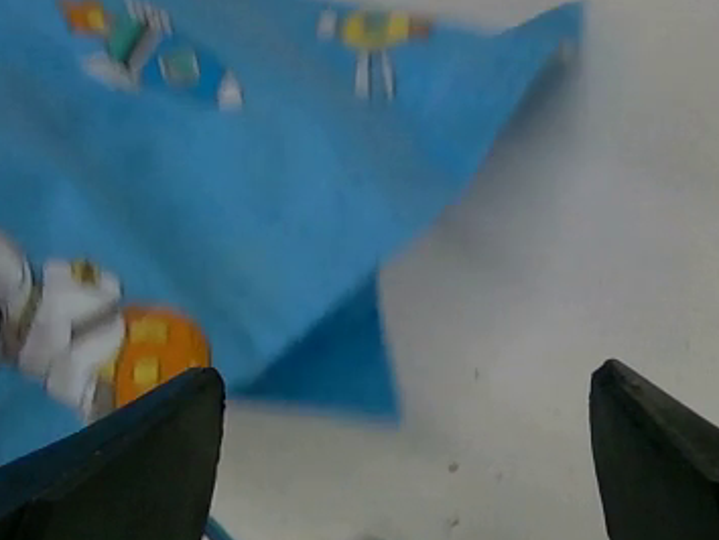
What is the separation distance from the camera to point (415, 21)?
0.412 m

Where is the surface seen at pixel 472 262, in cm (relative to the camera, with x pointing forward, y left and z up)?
(39.7, -5.6, 0.3)

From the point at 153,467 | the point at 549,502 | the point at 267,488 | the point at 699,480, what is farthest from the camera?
the point at 267,488

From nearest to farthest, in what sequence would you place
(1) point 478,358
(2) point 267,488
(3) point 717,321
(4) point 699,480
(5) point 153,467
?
(4) point 699,480, (5) point 153,467, (3) point 717,321, (1) point 478,358, (2) point 267,488

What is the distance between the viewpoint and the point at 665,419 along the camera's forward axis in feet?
0.355

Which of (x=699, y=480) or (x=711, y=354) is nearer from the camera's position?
(x=699, y=480)

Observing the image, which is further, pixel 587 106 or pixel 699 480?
pixel 587 106

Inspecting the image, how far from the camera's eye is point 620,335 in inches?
13.81

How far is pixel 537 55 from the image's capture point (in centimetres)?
37.4

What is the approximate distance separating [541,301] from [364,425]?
11.6 cm

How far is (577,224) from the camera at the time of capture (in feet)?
1.206

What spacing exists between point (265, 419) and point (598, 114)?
245 millimetres

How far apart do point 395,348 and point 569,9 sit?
0.189m

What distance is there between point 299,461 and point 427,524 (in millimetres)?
84

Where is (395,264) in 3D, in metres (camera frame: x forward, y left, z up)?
(0.423, -0.019, 0.003)

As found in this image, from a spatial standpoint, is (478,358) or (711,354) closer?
(711,354)

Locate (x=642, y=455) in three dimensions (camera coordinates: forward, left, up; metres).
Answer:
(0.109, -0.040, -0.026)

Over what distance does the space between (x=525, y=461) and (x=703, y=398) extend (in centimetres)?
8.7

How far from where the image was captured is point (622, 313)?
0.351 metres

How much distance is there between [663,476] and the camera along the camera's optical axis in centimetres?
10.0

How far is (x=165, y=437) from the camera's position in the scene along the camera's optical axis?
0.120 meters

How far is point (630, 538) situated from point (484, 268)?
0.918ft

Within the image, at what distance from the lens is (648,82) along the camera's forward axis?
35.6cm
